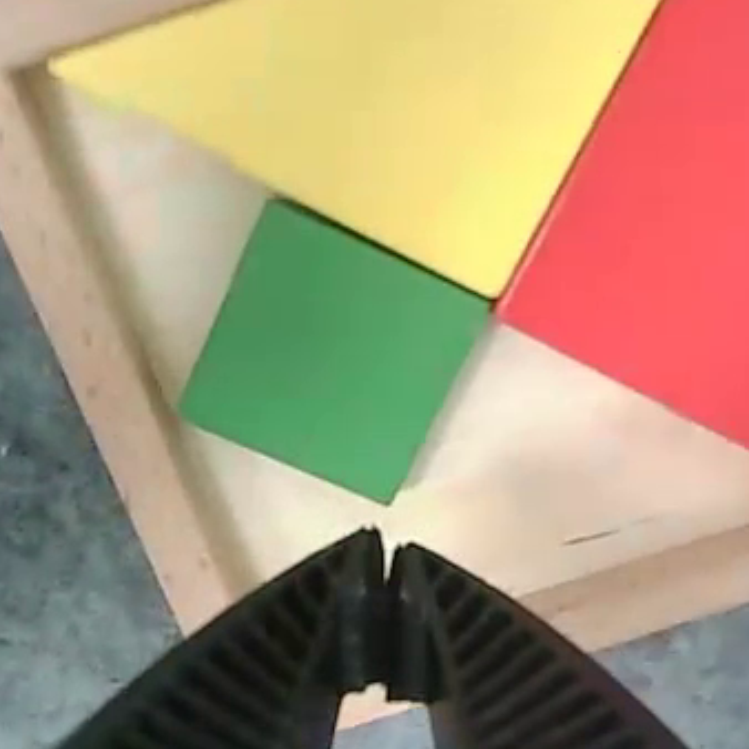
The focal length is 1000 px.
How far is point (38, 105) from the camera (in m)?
0.138
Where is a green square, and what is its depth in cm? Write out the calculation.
Pixel: (333, 357)
Edges: (225, 305), (435, 410)
Size in pixels = √((435 − 225)² + (410 − 305)²) = 235 px
Real size ≈ 3.4 cm
Distance = focal length × real size / size in pixels = 1000 × 3.4 / 235 = 14.5 cm
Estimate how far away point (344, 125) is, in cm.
13.8
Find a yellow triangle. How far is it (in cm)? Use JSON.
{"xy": [415, 87], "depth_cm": 13.7}
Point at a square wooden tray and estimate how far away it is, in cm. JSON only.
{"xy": [628, 524], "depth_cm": 16.7}
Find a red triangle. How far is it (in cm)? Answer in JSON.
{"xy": [672, 273], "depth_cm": 14.9}
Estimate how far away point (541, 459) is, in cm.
16.3
